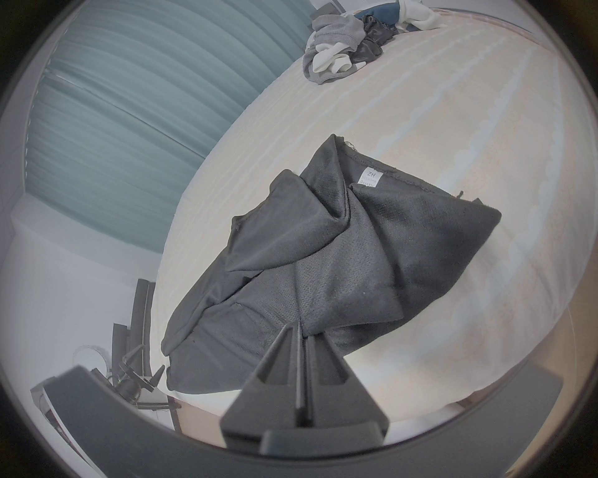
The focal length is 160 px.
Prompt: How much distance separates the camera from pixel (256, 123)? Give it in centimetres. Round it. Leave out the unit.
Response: 50

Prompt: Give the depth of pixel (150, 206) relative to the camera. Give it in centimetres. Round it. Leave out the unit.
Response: 143

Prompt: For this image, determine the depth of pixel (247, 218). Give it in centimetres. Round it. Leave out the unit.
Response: 24

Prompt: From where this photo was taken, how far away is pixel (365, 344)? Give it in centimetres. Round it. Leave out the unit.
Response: 10

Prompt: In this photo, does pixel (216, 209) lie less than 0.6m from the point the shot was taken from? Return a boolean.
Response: true

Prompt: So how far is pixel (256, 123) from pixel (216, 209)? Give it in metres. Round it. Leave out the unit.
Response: 0.36

